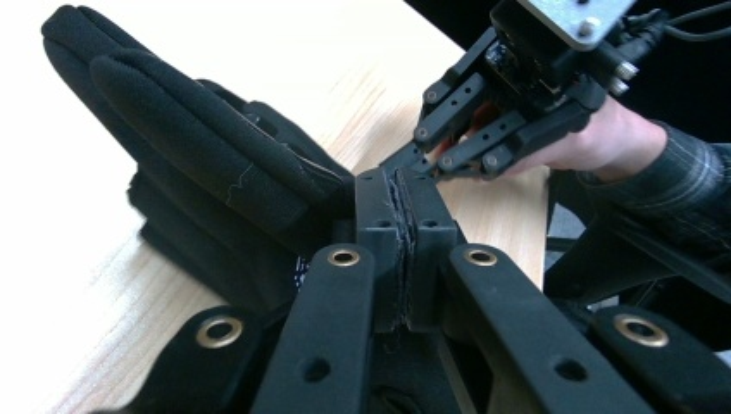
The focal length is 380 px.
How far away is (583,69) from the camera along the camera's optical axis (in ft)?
0.596

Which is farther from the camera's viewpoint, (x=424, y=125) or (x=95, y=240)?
(x=424, y=125)

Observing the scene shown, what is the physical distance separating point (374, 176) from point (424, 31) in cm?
34.3

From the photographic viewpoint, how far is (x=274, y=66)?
0.249 metres

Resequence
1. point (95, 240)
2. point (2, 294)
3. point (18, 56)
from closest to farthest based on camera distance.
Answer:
point (2, 294) < point (95, 240) < point (18, 56)

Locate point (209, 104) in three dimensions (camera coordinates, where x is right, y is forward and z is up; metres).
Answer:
(-0.043, 0.102, 0.028)

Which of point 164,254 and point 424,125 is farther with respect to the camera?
point 424,125

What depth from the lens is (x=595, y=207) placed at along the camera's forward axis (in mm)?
350

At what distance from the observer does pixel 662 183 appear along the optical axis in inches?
11.06

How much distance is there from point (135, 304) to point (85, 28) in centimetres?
9.4

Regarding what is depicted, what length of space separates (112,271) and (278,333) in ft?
0.363

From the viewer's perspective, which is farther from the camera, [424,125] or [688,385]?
[424,125]

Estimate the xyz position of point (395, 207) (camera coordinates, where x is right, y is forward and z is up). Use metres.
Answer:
(0.008, 0.096, 0.000)

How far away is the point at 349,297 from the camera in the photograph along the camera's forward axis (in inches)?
2.56

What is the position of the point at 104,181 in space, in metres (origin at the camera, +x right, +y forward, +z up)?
(-0.110, 0.156, 0.011)

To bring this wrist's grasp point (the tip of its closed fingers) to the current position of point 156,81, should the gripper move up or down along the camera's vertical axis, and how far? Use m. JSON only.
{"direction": "up", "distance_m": 0.035}

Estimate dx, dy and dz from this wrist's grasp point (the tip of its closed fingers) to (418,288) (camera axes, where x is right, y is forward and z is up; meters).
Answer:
(0.002, -0.025, -0.017)

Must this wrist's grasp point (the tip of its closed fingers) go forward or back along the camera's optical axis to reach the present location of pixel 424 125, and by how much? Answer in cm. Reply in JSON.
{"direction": "forward", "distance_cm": 9.8}

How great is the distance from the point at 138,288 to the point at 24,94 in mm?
101

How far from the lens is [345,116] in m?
0.257

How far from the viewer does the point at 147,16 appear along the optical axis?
21.7 cm

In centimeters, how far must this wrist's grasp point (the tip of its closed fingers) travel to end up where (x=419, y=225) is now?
2.7

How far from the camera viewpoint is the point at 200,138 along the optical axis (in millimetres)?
99

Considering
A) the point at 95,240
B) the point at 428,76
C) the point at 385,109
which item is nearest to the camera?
the point at 95,240

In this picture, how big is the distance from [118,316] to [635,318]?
0.506 feet

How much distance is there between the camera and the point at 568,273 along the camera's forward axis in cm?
46.5

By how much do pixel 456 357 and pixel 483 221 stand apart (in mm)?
207
